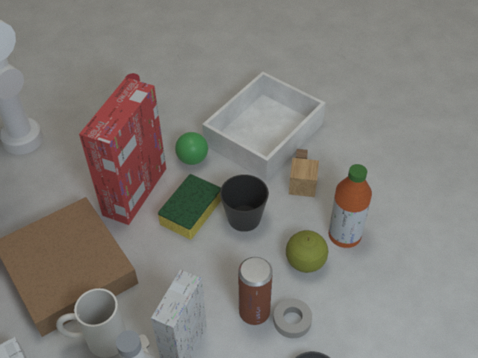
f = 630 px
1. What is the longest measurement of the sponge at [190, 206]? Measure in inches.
around 4.5 inches
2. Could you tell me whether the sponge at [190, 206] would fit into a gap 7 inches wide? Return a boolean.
true
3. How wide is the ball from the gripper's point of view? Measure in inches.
I'd put it at 2.5 inches.
